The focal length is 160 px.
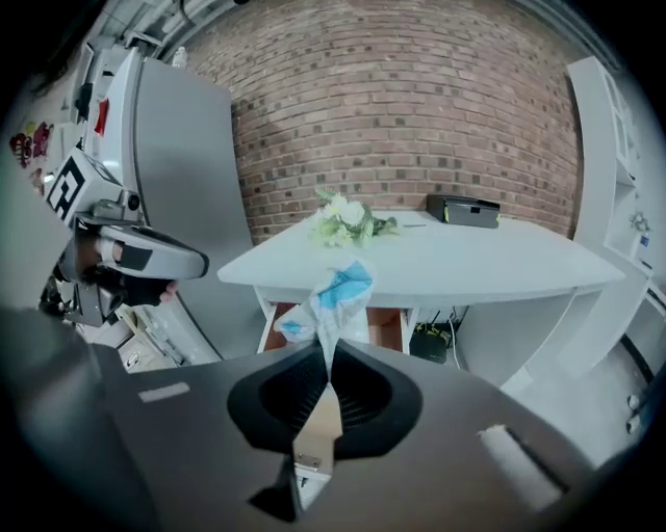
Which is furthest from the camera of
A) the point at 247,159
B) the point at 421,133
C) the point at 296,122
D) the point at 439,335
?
the point at 439,335

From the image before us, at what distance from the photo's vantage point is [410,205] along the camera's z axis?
2.150 ft

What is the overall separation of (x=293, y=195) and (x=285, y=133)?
0.32m

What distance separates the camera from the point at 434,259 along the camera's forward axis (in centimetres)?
23.7

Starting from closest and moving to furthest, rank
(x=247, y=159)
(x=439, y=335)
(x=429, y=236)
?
(x=429, y=236) → (x=247, y=159) → (x=439, y=335)

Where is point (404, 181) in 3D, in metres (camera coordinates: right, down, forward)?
(0.325, -0.368, 0.615)

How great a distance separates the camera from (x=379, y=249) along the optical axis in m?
0.29

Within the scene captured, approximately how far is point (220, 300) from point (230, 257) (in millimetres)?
222

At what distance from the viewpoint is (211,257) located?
609mm

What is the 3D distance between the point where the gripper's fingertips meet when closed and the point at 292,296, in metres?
0.21

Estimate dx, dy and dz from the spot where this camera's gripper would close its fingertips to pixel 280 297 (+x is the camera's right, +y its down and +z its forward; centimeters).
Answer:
(-9.7, 1.7, 20.6)

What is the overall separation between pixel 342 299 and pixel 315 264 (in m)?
0.16

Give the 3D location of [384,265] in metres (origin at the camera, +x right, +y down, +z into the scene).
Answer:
(0.082, 0.002, 0.235)

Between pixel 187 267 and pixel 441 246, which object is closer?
pixel 187 267

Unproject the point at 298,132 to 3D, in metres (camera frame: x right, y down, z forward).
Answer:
(-0.154, -0.619, 0.604)

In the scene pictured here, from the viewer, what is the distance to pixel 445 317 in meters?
0.82

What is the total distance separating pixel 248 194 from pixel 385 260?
0.88m

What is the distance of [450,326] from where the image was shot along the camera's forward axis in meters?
0.83

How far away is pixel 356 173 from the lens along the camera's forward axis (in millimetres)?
646

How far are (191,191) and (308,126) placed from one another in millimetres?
579

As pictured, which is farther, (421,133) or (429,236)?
(421,133)

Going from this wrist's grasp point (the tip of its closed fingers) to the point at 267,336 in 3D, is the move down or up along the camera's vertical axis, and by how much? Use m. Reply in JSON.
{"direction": "down", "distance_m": 0.106}

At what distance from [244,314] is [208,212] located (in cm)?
57.7

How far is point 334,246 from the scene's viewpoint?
1.022 feet

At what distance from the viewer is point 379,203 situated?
686mm

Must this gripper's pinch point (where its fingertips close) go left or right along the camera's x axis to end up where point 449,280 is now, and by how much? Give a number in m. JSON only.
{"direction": "right", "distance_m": 0.168}

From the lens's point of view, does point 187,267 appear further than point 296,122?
No
